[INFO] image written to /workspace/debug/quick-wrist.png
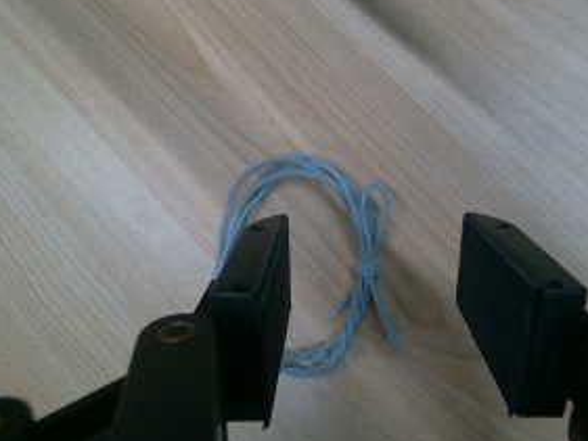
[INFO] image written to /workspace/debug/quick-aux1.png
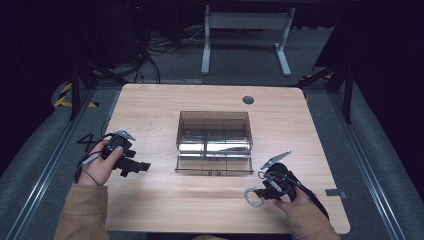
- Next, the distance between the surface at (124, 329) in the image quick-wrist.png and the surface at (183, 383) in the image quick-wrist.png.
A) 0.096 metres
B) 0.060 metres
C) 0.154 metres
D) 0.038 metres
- A
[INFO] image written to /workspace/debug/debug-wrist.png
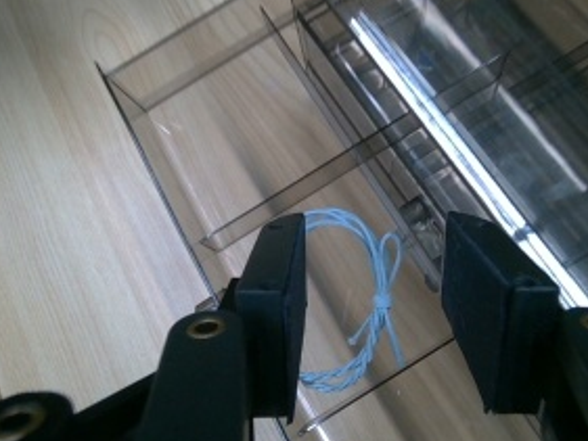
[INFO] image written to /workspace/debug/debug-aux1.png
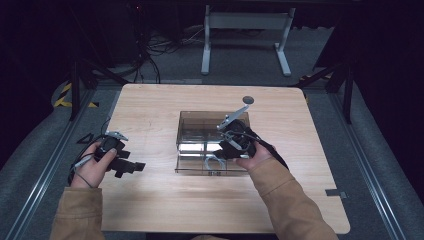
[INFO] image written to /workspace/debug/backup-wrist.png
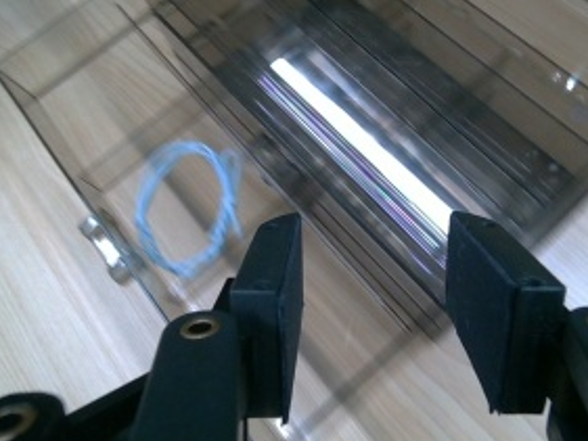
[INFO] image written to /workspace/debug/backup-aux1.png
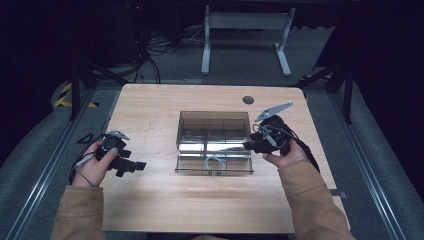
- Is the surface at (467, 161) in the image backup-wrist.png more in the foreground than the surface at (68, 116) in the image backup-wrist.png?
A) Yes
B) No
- A
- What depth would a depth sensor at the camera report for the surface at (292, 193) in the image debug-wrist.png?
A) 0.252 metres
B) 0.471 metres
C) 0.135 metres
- A
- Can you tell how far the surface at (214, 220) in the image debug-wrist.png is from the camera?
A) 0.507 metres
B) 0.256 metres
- B
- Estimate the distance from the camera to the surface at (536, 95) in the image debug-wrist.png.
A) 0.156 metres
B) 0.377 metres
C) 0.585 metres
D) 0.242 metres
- D
